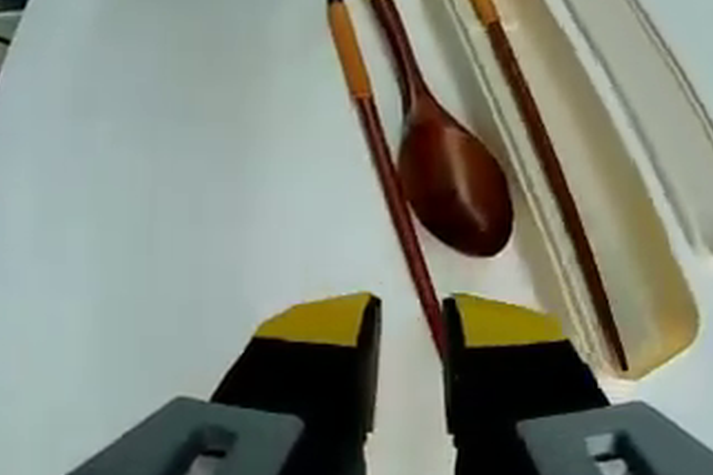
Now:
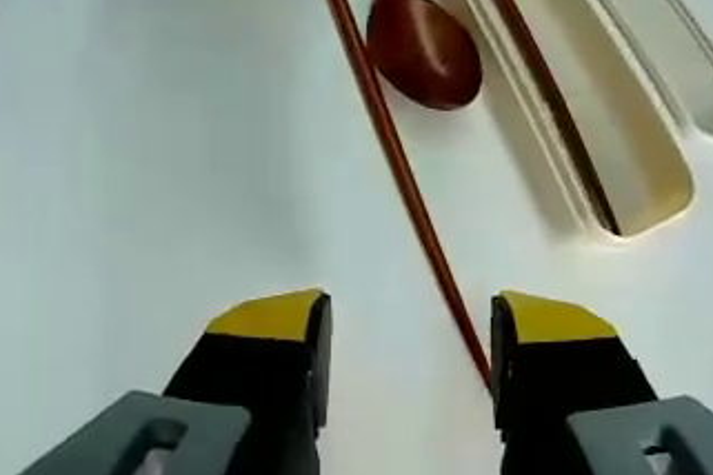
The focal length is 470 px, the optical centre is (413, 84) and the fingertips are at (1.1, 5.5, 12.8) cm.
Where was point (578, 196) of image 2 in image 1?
[591, 335]
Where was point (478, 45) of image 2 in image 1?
[509, 179]
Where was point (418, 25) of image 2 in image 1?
[452, 160]
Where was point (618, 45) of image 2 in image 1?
[639, 166]
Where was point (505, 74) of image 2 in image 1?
[532, 211]
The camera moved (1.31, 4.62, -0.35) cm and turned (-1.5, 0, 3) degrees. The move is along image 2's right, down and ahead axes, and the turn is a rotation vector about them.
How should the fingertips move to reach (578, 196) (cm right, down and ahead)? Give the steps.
Match in image 1: (591, 335)
Lens distortion: too large to triangulate
Depth by eye ≈ 13.5 cm
Right of the camera ≈ 5.1 cm
Down from the camera ≈ 3.4 cm
Offset = (right, down, depth) - fingertips = (5.1, 3.4, 13.5) - (1.1, 5.5, 12.8) = (4.0, -2.1, 0.7) cm
Between the fingers? no
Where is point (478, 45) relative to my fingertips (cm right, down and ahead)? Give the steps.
Match in image 1: (509, 179)
Lens distortion: small
Without the rotation = (509, 179) rotated by (1.5, 0, -3) degrees = (513, 161)
Disparity in y = 161 - 45 = 116 px
Pixels from centre = 161 - 84 = 77 px
Depth = (focal length × move down - pixels from centre × move ahead) / disparity = (470 × 4.62 - 77 × (-0.35)) / 116 = (2171.4 - (-26.95)) / 116 = 2198.35 / 116 = 19.0 cm
Right of the camera = (x - centre x) × depth / focal length = (478 - 413) × 19.0 / 470 = 2.6 cm
Down from the camera = (y - centre y) × depth / focal length = (45 - 84) × 19.0 / 470 = -1.6 cm
Offset = (right, down, depth) - fingertips = (2.6, -1.6, 19.0) - (1.1, 5.5, 12.8) = (1.5, -7.1, 6.2) cm
Between the fingers? no
